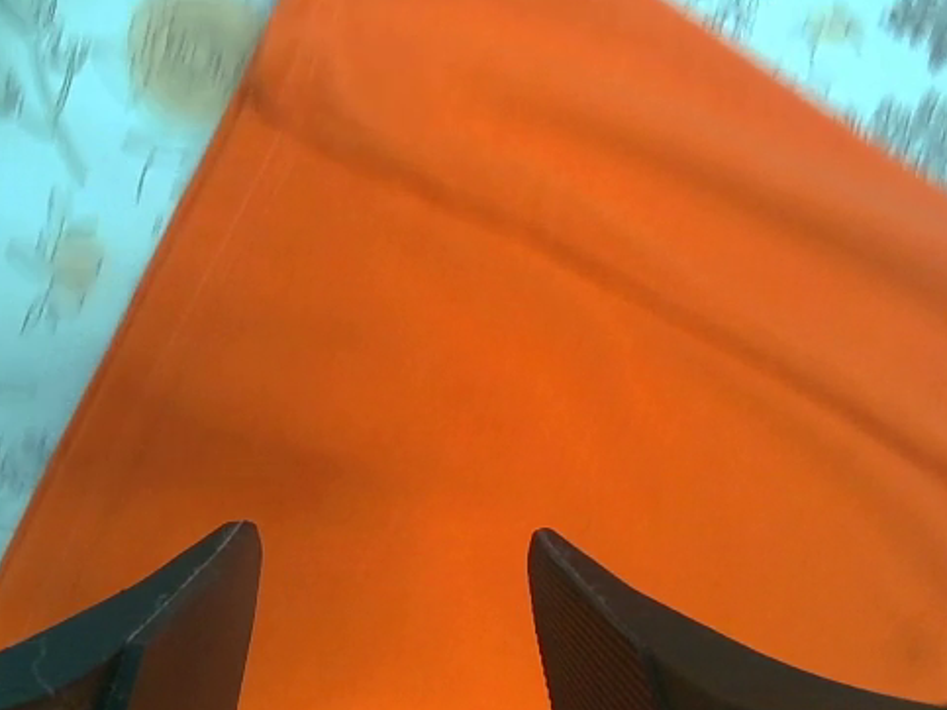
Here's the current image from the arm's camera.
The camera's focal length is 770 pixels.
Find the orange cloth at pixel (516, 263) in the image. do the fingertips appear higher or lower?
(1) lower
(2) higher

1

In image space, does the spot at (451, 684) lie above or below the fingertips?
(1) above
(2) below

2

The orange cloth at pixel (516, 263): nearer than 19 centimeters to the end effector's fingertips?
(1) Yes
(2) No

1

